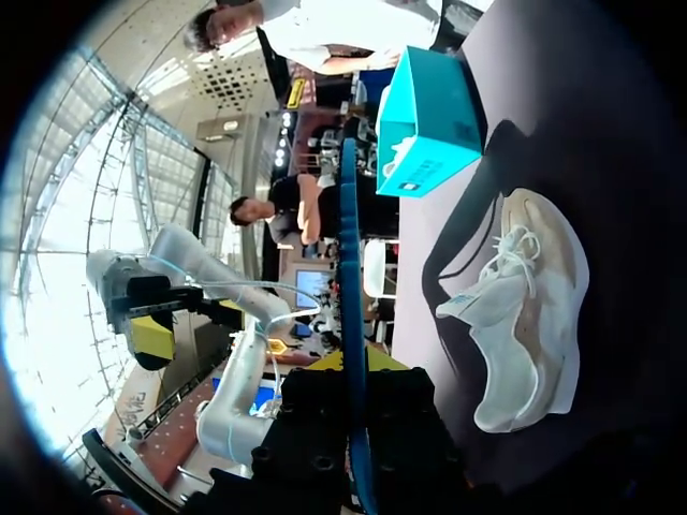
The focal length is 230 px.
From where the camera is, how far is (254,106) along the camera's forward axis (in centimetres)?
454.2

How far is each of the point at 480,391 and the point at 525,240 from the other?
296mm

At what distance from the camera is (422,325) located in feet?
2.100

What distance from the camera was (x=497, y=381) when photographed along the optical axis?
19.8 cm

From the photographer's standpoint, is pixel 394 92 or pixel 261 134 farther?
pixel 261 134

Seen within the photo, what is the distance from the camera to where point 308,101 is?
4.598 metres

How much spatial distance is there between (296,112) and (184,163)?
136.10 inches

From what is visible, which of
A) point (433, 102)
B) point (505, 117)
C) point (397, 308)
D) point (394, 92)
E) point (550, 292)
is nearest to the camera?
point (550, 292)

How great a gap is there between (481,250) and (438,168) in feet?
0.680

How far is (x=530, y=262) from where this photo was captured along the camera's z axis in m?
0.172

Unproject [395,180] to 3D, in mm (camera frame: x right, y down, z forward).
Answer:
(97, -217, 558)

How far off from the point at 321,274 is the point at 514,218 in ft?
22.437

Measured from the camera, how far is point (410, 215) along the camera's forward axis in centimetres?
78.9

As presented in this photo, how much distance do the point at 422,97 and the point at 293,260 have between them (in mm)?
7133

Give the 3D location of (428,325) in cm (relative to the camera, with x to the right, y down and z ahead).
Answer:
(19.8, 17.4, 59.7)

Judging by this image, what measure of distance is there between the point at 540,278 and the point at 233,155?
23.021 feet

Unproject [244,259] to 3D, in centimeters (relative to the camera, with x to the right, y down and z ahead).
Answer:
(-359.3, -14.9, 648.2)

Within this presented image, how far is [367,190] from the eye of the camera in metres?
1.394

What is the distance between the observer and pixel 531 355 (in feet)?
0.464

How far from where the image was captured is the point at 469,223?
417 mm

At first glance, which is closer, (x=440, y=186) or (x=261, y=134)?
(x=440, y=186)

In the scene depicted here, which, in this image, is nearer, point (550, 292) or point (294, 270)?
point (550, 292)

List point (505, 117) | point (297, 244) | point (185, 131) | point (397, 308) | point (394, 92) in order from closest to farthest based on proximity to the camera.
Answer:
1. point (505, 117)
2. point (394, 92)
3. point (397, 308)
4. point (297, 244)
5. point (185, 131)
